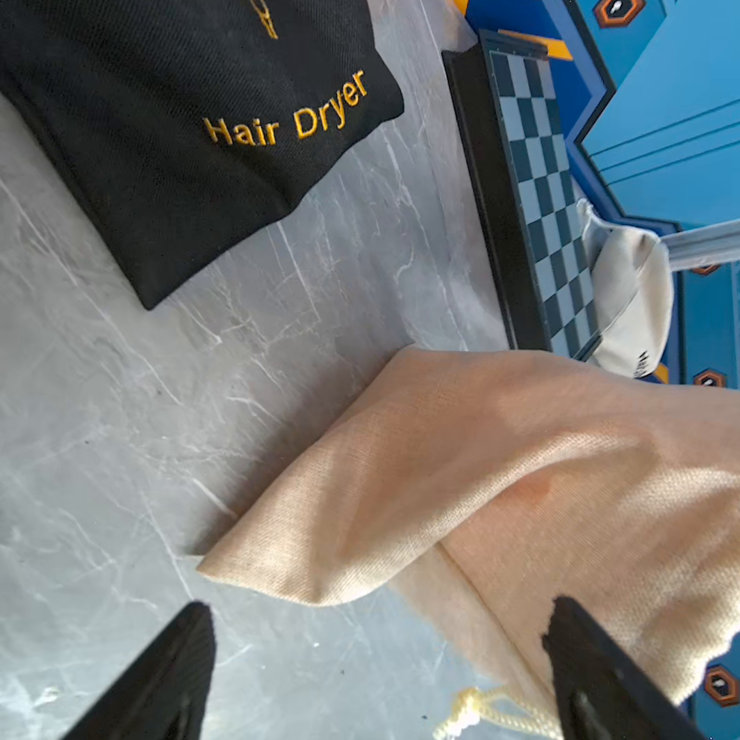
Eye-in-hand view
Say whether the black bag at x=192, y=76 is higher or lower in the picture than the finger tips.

higher

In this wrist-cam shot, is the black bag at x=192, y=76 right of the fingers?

no

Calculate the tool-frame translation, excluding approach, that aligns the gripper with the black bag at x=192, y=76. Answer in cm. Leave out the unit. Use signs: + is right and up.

[-7.7, 9.9]

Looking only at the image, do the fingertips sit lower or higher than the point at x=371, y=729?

higher

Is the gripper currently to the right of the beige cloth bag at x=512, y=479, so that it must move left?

no

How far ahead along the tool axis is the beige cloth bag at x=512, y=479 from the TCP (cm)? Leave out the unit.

7.4

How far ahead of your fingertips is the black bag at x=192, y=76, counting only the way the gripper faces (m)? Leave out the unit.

0.153

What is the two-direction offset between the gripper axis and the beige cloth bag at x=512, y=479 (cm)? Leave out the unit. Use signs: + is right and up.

[4.8, -2.7]

